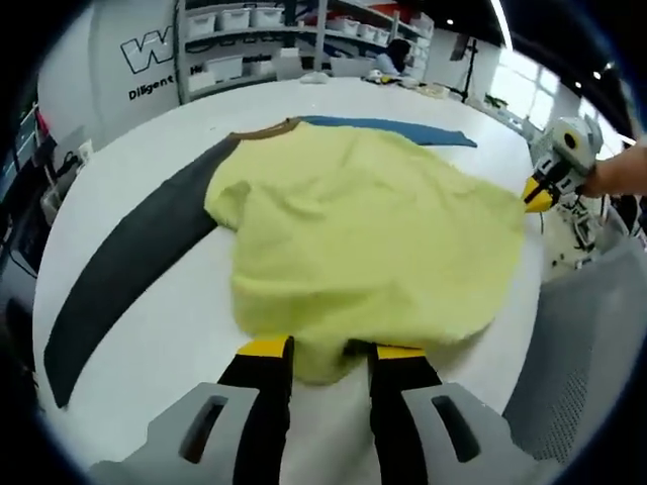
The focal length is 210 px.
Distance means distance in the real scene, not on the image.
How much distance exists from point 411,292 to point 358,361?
0.056 meters

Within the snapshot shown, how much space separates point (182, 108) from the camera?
584 mm

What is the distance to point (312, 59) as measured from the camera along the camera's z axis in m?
2.103

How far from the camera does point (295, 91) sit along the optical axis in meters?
0.632

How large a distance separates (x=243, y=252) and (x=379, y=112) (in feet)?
1.683

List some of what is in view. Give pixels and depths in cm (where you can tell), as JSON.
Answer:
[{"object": "long blue strip", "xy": [393, 128]}, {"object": "white table", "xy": [172, 323], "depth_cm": 11.8}, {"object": "pale yellow garment", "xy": [354, 222], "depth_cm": 17.6}, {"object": "long dark grey strip", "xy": [132, 253]}, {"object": "brown collar", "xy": [270, 131], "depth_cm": 30.8}]

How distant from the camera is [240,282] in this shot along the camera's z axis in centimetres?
13.0

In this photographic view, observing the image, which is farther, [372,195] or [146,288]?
[372,195]

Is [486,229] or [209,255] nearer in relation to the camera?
[209,255]

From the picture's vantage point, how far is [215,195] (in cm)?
19.8

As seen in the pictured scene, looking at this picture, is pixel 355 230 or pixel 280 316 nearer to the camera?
pixel 280 316

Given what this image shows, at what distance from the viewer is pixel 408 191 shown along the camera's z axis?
21.5 cm

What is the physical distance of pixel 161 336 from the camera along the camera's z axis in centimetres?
10.9

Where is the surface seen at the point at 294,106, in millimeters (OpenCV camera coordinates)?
(-83, -341, 463)

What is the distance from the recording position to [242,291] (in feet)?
0.414

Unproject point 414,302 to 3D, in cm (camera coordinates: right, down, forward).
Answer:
(5.4, 3.8, 12.1)

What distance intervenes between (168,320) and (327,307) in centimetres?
11.9

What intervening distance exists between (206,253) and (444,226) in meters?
0.217
